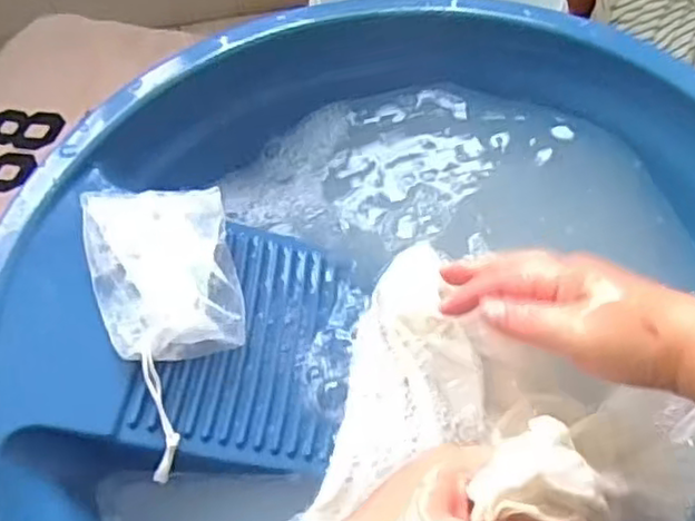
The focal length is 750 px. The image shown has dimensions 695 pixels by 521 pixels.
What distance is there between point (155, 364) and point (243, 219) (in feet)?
0.423

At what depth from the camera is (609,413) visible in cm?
44.0

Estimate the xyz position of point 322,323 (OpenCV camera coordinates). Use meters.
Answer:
(-0.016, 0.039, 0.470)

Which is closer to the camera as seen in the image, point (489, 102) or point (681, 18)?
point (489, 102)

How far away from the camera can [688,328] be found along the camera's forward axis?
32.3cm

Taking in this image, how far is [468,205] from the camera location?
0.496 meters

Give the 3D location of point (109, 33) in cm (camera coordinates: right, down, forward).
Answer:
(-25.8, -24.6, 82.5)

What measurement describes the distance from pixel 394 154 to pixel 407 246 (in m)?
0.080

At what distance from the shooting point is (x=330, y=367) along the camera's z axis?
451 mm

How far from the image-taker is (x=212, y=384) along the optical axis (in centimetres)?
43.3

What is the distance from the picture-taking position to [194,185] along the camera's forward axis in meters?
0.524

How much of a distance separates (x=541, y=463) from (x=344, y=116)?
32.3cm

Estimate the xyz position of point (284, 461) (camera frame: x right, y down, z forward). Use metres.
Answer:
(-0.035, 0.114, 0.425)

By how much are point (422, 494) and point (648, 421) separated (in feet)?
0.625

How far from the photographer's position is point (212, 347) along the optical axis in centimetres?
43.9

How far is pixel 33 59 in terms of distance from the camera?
820 mm

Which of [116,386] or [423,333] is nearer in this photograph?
[116,386]

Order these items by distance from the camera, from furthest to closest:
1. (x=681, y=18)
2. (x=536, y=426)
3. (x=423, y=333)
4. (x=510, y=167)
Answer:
1. (x=681, y=18)
2. (x=510, y=167)
3. (x=423, y=333)
4. (x=536, y=426)

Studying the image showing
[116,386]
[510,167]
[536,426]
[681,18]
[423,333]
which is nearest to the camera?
[536,426]

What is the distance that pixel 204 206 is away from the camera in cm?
46.7

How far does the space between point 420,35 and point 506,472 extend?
34.4 centimetres

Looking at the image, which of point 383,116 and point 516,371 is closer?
point 516,371

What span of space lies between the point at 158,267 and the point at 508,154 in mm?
248
